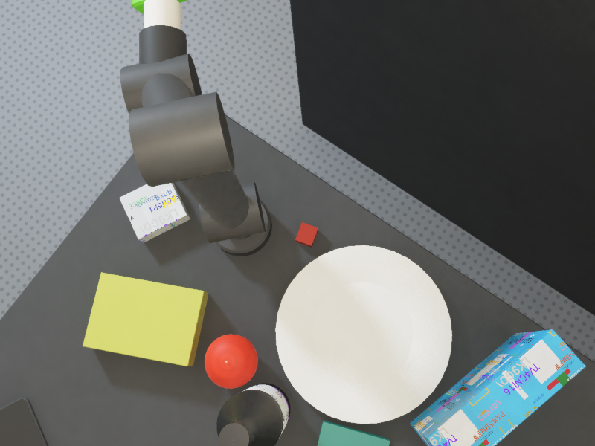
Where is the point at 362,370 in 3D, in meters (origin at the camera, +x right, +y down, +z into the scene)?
(0.096, 0.218, 0.871)

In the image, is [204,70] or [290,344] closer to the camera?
[290,344]

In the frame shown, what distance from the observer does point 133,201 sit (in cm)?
91.8

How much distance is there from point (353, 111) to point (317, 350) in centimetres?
75.2

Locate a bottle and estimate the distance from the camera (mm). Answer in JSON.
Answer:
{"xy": [253, 417], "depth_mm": 644}

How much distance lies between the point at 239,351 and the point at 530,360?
0.381m

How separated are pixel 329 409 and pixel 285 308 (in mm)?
158

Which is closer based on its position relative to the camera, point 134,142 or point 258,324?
point 134,142

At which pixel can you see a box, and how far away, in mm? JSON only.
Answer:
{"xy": [154, 209], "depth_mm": 914}

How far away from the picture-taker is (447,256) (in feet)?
5.575

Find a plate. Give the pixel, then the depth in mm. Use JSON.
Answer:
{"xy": [364, 334], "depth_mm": 882}

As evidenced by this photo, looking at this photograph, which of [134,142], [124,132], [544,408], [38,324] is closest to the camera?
[134,142]

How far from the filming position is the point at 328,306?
0.893 m

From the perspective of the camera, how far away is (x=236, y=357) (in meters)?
0.820

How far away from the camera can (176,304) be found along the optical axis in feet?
2.861

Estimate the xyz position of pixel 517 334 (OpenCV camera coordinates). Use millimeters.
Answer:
(321, 162, 860)

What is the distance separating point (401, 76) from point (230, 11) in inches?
37.15

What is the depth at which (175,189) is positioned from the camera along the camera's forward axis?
93.4 centimetres

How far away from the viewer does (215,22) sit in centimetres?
189.5

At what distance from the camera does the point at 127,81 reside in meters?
0.666
